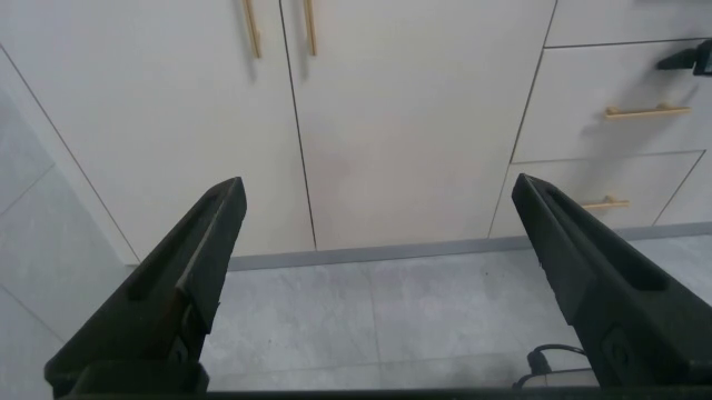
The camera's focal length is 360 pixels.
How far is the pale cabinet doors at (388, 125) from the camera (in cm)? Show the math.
Physical size ≈ 38.9 cm
Endpoints: (299, 125), (518, 125)
Size in pixels = 518 - 299 = 219 px
Depth = focal length · physical size / size in pixels = 360 · 38.9 / 219 = 63.9 cm
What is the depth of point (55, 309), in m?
0.591
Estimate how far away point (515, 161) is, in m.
0.699
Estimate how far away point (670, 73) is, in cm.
60.6
